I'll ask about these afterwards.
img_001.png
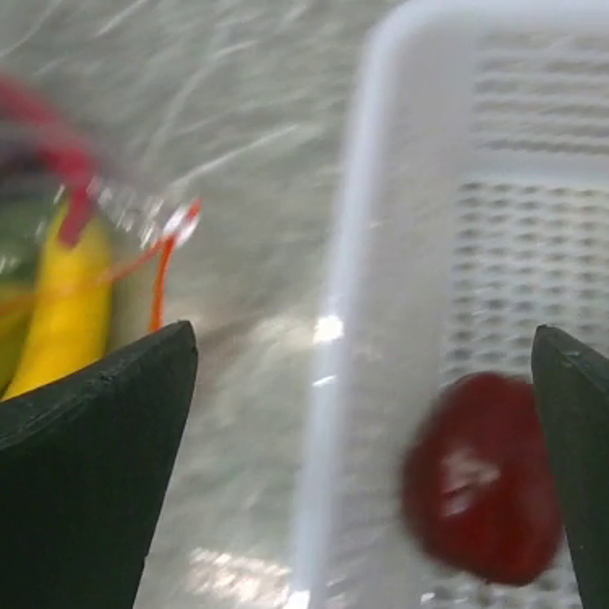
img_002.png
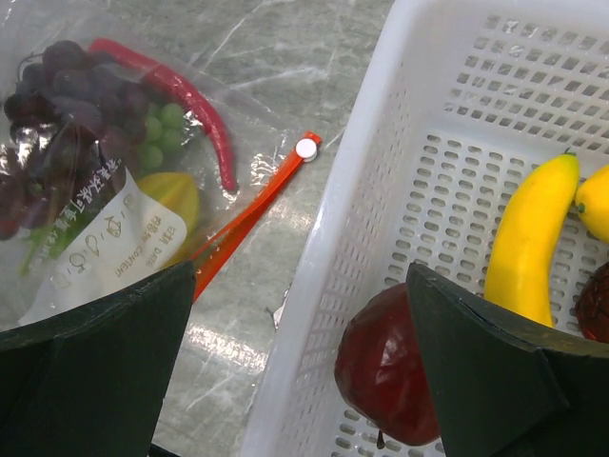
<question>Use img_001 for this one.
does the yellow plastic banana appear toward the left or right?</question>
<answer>left</answer>
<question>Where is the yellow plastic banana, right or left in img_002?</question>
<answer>right</answer>
